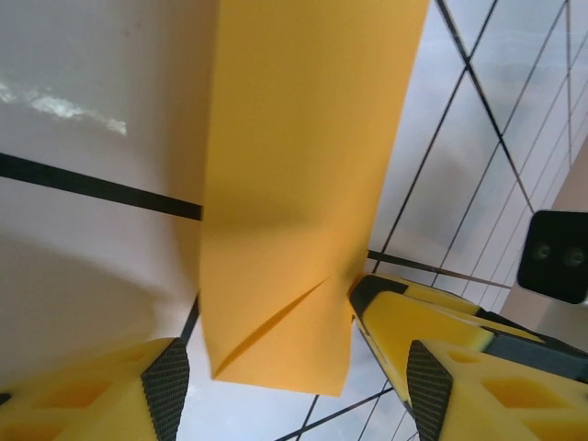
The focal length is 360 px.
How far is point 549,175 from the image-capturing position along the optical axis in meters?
0.444

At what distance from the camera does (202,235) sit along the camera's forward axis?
95 millimetres

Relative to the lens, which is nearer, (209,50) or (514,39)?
(209,50)

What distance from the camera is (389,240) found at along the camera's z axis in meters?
0.179

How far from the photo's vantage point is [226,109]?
0.284 ft

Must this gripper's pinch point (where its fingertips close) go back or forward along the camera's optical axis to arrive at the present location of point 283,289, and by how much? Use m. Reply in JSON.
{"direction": "forward", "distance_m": 0.031}

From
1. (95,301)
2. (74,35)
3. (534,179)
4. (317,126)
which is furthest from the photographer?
(534,179)

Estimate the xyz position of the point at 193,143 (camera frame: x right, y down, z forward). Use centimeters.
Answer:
(-2.3, -1.8, 8.4)

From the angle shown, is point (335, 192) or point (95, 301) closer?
point (95, 301)

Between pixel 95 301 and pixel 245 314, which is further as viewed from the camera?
pixel 245 314

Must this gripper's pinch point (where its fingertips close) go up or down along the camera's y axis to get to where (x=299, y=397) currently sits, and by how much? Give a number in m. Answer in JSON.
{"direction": "down", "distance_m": 0.049}

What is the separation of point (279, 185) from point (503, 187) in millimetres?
270

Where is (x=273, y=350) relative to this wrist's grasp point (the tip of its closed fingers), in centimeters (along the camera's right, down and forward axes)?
(-0.9, 1.4, 4.2)

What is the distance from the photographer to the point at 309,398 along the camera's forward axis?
18.0cm

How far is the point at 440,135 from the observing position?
0.177 meters

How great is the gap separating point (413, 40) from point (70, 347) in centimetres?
14.0

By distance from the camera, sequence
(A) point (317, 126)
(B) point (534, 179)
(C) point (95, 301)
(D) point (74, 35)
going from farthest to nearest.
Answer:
(B) point (534, 179) > (A) point (317, 126) > (C) point (95, 301) > (D) point (74, 35)

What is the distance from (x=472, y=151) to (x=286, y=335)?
0.529 ft

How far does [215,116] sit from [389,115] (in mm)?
74

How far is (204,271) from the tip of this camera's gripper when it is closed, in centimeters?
3.3

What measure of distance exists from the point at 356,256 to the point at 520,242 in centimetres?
40.8

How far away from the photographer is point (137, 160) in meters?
0.076

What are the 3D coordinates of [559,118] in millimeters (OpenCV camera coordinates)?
(269, -104, 361)

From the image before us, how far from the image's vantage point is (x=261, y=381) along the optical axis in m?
0.138

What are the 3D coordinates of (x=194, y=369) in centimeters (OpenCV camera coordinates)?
(-3.1, 4.6, 11.3)

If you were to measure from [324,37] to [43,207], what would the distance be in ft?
0.258

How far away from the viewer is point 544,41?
0.238 meters
